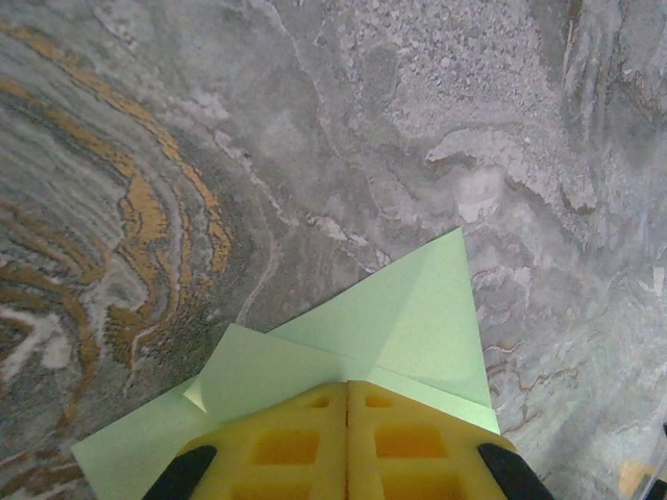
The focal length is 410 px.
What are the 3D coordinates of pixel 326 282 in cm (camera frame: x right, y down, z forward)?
(-0.3, 0.7, 8.7)

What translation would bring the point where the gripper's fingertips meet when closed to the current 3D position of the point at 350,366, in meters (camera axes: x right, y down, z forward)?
(0.001, -0.009, 0.001)

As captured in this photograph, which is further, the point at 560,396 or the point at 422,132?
the point at 560,396

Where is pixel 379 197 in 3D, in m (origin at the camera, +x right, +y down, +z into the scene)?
(0.009, -0.012, 0.094)

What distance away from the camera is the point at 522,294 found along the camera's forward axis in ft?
0.482

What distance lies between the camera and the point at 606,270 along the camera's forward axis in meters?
0.201

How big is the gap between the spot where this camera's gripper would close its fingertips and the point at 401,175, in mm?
55

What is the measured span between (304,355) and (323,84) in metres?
0.054

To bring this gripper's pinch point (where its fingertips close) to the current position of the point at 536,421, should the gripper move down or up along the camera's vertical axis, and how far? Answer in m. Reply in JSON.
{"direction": "down", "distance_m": 0.038}

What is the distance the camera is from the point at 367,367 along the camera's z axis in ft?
0.321

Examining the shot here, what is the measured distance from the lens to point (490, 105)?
117 mm

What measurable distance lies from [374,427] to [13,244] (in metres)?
0.060

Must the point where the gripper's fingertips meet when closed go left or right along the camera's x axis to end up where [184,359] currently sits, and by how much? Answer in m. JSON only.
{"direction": "left", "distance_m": 0.027}

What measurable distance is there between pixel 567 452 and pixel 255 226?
21.3cm

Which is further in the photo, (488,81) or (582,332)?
(582,332)

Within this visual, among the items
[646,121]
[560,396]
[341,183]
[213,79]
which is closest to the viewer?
[213,79]

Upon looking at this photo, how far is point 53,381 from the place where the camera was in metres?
0.057

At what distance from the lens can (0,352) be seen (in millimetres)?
53

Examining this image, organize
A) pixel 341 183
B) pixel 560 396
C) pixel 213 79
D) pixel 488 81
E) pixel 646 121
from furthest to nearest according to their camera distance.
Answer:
1. pixel 646 121
2. pixel 560 396
3. pixel 488 81
4. pixel 341 183
5. pixel 213 79

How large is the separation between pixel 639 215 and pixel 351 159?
214mm

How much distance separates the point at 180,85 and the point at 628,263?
9.82 inches

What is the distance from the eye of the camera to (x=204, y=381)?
72mm

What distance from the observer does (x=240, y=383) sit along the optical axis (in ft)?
0.248

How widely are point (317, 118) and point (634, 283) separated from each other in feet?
0.794

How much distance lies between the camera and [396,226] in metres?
0.099

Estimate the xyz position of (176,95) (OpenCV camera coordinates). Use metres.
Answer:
(-0.025, -0.024, 0.063)

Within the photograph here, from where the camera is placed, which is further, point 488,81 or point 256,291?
point 488,81
